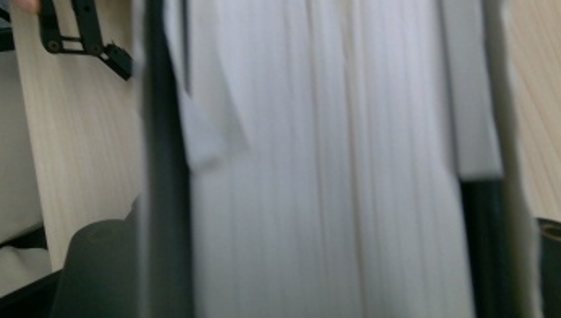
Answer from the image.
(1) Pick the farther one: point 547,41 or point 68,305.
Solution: Point 547,41 is the farther one.
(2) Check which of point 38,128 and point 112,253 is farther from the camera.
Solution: Point 38,128.
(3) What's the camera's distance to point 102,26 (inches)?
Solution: Close to 10.2 in.
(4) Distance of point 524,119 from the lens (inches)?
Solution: Maybe 10.4 in.
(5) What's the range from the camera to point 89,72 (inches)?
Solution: 10.1 in.
